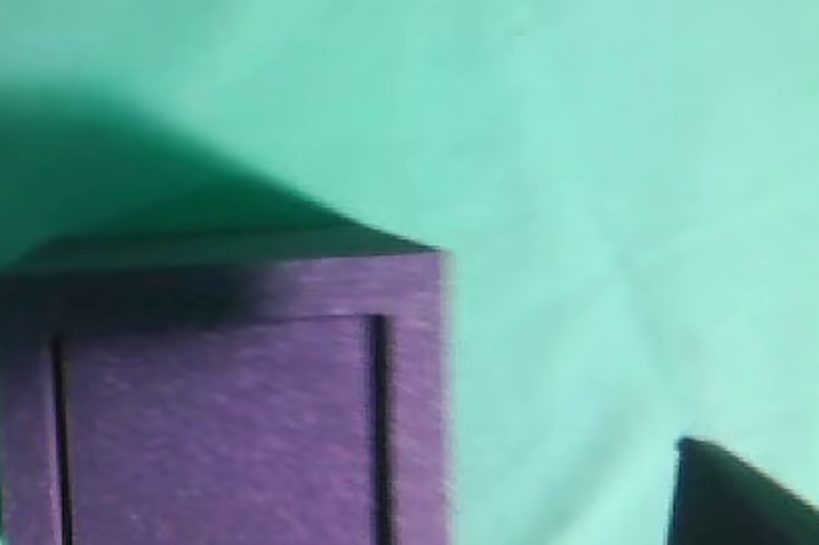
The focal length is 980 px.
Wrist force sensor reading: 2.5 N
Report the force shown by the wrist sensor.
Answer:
The wrist force sensor reads 2.5 N.
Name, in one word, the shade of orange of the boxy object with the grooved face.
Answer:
Purple
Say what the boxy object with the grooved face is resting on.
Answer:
On a pale green surface
What vertical offset, in the gripper frame, lies between the cube block seen at column 218, row 470 and the gripper's approach axis? Answer in a sentence.
Answer:
In the eye-in-hand camera, the up/down gap between the gripper's aim and the cube block seen at column 218, row 470 is 0.044 meters down.
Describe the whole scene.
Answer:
A purple boxy object with grooves framing its flat face fills the lower left, against a pale green surface. A dark shadow falls beside it and across part of its top edge. A dark, pointed shape pokes in at the lower right corner.
